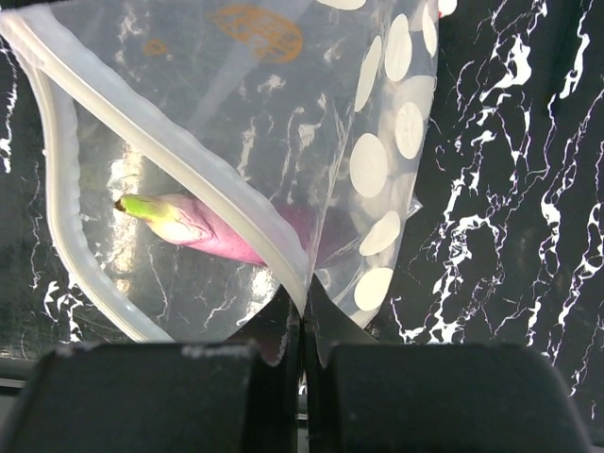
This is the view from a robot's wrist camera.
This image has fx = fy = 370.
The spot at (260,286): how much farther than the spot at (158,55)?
6.4 centimetres
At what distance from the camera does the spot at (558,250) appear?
36.2 centimetres
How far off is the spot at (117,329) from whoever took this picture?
34.1 centimetres
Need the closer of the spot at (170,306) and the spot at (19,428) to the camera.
the spot at (19,428)
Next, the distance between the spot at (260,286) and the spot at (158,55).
20.8 centimetres
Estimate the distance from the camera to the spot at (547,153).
33.4 centimetres
